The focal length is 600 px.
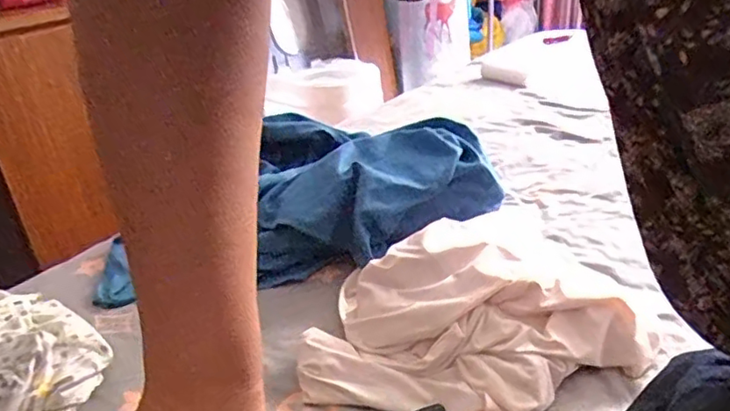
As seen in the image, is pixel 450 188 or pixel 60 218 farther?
pixel 60 218

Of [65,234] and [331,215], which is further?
[65,234]

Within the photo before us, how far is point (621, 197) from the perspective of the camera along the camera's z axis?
93.3cm

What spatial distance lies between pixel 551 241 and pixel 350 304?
30.3cm

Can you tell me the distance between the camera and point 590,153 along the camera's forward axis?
1071 mm

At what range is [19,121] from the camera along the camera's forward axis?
1174mm

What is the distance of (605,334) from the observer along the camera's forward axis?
0.589m

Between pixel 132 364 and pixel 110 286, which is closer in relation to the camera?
pixel 132 364

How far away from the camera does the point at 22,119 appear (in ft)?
3.874

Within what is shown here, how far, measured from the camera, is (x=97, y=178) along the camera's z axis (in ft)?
4.507

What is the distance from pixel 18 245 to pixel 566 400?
58.74 inches

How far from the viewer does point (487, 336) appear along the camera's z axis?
589mm

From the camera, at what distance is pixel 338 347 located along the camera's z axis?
62.4 centimetres

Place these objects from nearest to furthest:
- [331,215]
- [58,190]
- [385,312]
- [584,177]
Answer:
[385,312]
[331,215]
[584,177]
[58,190]

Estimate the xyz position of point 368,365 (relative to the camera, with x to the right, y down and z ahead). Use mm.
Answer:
(6, 163, 600)

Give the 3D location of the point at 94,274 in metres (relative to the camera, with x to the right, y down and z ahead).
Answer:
(-0.378, 0.099, 0.855)

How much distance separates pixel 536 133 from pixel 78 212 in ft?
3.435

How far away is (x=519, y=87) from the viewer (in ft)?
4.831

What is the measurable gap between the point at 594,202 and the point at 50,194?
3.710 feet

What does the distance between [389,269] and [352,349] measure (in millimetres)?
102

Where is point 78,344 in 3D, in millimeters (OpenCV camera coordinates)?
(-302, 149, 641)

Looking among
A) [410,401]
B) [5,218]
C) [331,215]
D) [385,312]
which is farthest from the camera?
[5,218]

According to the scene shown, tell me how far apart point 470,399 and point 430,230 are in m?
0.211
